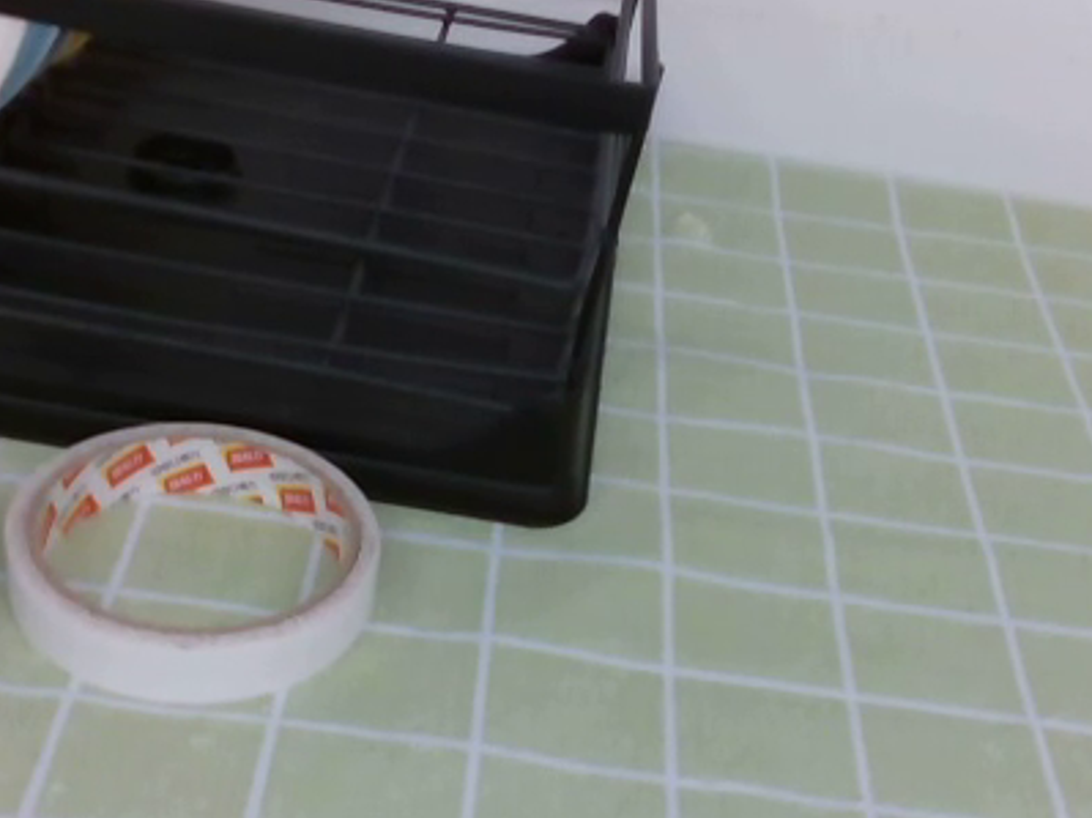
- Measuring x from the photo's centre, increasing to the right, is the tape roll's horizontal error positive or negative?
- negative
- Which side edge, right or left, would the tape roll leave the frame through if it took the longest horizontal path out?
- right
